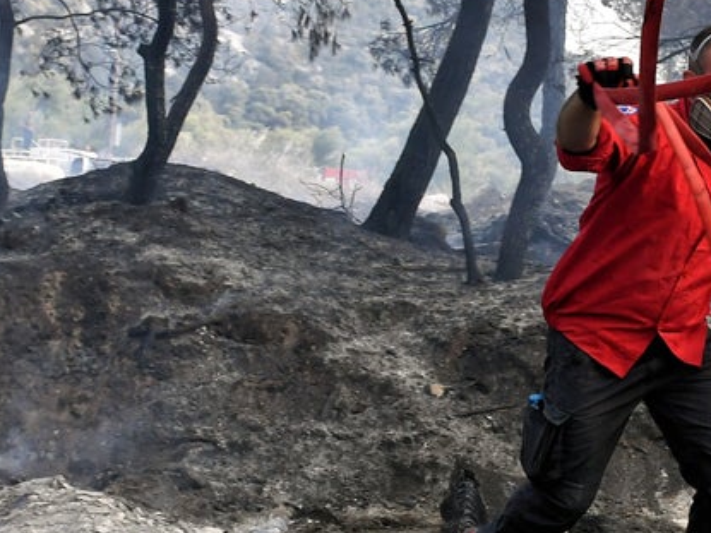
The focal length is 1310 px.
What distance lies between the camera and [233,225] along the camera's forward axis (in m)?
10.6

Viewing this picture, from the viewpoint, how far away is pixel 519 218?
432 inches

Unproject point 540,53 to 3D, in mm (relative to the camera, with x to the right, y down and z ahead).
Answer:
(1545, -1773, 10935)

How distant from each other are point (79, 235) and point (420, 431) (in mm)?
3521

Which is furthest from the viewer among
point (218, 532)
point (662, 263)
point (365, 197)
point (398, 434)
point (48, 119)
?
point (48, 119)

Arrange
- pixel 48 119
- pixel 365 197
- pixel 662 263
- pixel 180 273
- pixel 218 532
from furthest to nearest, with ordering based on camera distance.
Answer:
pixel 48 119 → pixel 365 197 → pixel 180 273 → pixel 218 532 → pixel 662 263

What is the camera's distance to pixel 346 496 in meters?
7.16

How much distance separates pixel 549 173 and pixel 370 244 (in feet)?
7.87

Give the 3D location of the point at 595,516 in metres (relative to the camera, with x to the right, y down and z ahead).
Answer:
(1.26, 1.32, 6.88)

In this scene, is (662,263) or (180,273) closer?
(662,263)

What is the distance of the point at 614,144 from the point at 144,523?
3.49m

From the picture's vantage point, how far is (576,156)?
3465mm

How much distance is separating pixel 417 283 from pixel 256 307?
1.70m

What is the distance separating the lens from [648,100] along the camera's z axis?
3148mm

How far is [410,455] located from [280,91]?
58.8 m

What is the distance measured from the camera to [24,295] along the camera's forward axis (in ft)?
29.8

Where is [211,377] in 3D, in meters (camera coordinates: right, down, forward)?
(-0.90, 0.70, 8.27)

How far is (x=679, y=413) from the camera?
12.3 ft

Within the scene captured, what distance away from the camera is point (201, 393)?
26.6 ft

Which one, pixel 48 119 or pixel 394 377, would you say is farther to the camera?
pixel 48 119

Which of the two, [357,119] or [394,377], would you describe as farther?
[357,119]

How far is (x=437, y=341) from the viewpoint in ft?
28.9

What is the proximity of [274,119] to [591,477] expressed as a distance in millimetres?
58762
